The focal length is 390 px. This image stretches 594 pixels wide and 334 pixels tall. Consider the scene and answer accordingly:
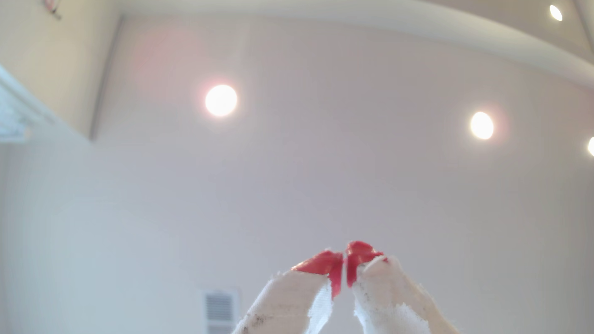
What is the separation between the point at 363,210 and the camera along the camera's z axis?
937 millimetres

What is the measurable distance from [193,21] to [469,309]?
1.108 meters

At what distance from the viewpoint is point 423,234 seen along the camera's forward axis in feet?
3.099

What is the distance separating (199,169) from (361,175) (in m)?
0.394

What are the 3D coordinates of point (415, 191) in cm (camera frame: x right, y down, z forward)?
(30.4, 6.2, 95.9)

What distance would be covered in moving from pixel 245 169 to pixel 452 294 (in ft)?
2.096

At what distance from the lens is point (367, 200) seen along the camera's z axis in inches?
37.07

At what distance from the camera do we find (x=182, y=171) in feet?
2.954

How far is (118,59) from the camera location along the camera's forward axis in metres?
0.919

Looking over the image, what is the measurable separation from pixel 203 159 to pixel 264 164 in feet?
0.492

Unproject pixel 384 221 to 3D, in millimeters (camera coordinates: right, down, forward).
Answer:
(217, 136, 939)

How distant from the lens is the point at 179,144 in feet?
2.981

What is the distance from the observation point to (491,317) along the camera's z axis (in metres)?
0.929

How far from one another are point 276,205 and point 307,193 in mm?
79

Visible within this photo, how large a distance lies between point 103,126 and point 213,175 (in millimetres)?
336

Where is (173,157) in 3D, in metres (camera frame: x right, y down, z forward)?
(-0.300, -0.023, 0.902)

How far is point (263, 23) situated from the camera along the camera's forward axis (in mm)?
980

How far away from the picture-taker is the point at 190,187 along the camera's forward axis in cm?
89.8
